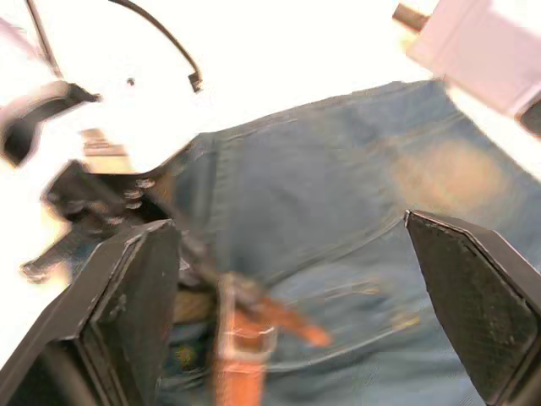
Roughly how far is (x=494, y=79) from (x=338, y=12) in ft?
0.868

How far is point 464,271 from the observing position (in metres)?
0.073

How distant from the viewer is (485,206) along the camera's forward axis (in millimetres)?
350

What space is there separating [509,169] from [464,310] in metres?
0.413

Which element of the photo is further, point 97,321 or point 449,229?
point 449,229

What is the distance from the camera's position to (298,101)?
0.389 meters

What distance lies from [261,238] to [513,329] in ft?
0.704

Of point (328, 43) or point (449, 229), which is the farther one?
point (328, 43)

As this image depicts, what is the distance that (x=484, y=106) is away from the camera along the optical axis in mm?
475

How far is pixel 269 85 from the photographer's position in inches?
15.52

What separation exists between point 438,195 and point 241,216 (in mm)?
211

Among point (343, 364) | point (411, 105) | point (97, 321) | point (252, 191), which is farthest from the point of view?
point (411, 105)

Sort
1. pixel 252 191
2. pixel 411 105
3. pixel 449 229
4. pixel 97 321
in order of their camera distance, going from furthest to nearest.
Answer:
pixel 411 105
pixel 252 191
pixel 449 229
pixel 97 321

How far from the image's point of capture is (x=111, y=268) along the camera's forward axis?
0.217ft

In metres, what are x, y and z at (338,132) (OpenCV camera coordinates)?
(0.075, -0.074, 0.362)

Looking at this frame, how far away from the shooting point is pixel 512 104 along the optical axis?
45.4 centimetres

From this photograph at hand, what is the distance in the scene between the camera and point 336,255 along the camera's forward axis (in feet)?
0.899

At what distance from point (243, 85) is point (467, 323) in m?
0.356

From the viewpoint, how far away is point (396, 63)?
49.6 cm

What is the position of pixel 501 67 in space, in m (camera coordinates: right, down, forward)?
(0.312, -0.179, 0.441)

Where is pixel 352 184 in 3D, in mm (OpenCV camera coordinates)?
(81, -15, 326)

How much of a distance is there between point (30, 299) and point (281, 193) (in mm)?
197
